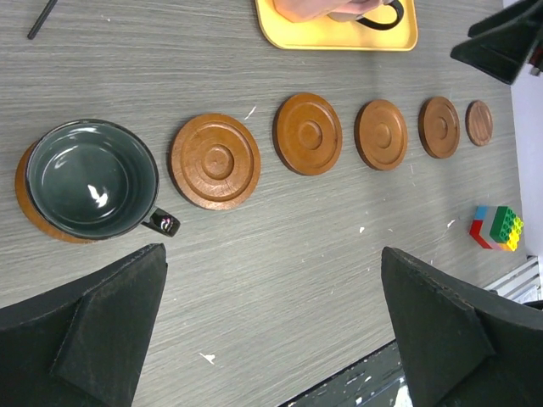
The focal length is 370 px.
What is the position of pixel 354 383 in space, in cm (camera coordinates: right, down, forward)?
(12.4, 26.9, 54.0)

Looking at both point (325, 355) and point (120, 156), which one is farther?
point (325, 355)

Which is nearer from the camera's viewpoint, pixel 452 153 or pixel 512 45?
pixel 512 45

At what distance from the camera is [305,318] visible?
0.493m

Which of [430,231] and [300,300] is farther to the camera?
[430,231]

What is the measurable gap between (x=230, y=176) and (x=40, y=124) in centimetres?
19.1

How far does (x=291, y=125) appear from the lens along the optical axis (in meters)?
0.473

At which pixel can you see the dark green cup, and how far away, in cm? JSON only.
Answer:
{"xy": [92, 178], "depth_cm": 34.6}

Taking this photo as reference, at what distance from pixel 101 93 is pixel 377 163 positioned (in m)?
0.386

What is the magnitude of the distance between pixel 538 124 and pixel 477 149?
0.196 metres

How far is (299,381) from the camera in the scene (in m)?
0.489

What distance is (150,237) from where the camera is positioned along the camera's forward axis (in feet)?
1.268

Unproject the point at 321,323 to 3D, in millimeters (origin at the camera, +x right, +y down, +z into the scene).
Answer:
(71, 167, 508)

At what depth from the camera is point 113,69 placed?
368 millimetres

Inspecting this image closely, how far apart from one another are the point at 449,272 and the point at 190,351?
1.629 feet

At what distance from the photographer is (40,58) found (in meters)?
0.336

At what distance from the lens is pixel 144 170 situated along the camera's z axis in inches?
12.11

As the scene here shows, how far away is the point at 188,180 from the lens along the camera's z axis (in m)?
0.398
